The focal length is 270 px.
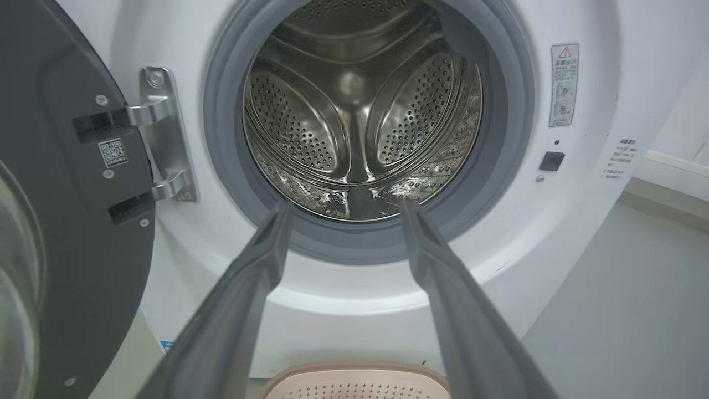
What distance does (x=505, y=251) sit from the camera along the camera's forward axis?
0.366 meters

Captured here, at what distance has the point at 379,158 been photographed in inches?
29.10

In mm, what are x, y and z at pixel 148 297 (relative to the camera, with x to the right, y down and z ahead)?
(-277, 145, 364)

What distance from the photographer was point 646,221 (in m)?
1.134

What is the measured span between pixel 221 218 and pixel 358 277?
19.8 centimetres

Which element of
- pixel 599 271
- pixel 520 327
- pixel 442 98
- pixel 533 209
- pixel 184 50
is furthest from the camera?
pixel 599 271

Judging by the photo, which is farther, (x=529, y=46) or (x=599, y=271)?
(x=599, y=271)

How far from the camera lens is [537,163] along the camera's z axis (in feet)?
1.013

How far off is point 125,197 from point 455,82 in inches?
26.43

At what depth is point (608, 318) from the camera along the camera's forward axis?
69.0 cm

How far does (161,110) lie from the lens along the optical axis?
245mm

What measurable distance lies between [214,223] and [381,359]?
0.364 meters

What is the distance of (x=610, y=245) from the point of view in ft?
3.181

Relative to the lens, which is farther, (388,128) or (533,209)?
(388,128)

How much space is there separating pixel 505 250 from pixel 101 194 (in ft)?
1.454

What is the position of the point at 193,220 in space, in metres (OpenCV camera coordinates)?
(-0.191, 0.035, 0.327)

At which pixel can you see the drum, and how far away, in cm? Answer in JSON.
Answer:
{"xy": [360, 111], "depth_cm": 66.8}

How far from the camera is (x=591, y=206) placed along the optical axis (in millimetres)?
318
